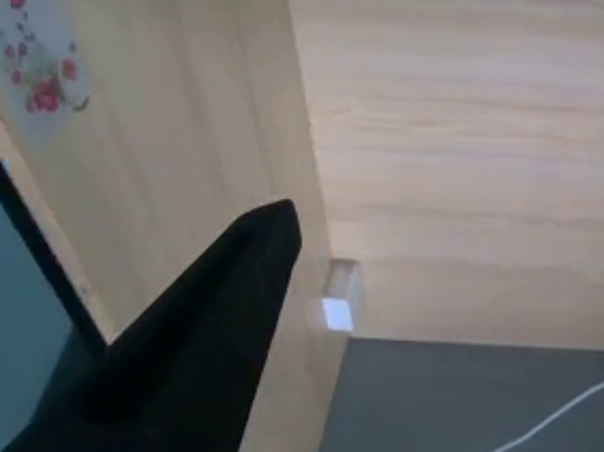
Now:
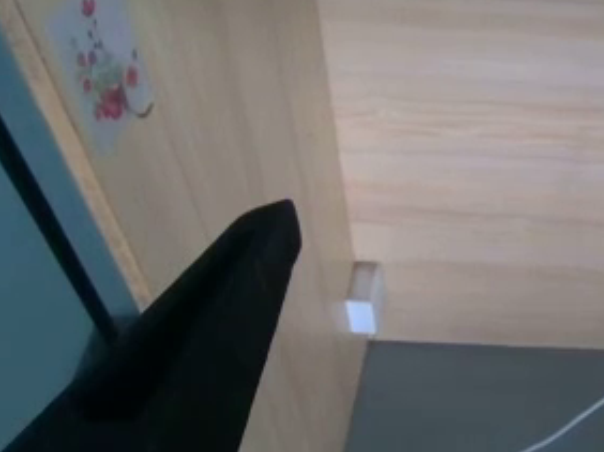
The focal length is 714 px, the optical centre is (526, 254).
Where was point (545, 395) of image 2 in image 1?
[522, 394]
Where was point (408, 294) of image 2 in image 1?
[385, 292]
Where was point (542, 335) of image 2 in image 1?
[521, 334]
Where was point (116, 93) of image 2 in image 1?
[50, 85]
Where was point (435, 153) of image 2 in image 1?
[409, 151]
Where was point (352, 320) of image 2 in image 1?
[328, 317]
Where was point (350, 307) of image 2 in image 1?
[326, 304]
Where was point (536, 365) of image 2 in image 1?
[515, 364]
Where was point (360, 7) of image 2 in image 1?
[330, 4]
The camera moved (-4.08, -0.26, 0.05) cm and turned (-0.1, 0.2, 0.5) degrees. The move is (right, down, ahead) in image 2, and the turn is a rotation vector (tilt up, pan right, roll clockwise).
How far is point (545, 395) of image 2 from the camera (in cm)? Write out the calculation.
Match in image 1: (522, 394)
Lens distortion: small
Corrected for the turn = (522, 394) rotated by (0.1, -0.2, -0.5) degrees = (521, 393)
Disparity in x = 521 - 545 = -24 px
Pixels from centre = 521 - 526 = -5 px
Depth = (focal length * move right - pixels from centre * move ahead) / disparity = (714 * (-4.08) - (-5) * 0.05) / (-24) = (-2913.12 - (-0.25)) / (-24) = -2912.87 / (-24) = 121.4 cm
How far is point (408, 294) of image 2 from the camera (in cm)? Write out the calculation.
Match in image 1: (385, 292)
Lens distortion: small
Corrected for the turn = (385, 292) rotated by (0.1, -0.2, -0.5) degrees = (383, 292)
Disparity in x = 383 - 408 = -25 px
Pixels from centre = 383 - 526 = -143 px
Depth = (focal length * move right - pixels from centre * move ahead) / disparity = (714 * (-4.08) - (-143) * 0.05) / (-25) = (-2913.12 - (-7.15)) / (-25) = -2905.97 / (-25) = 116.2 cm
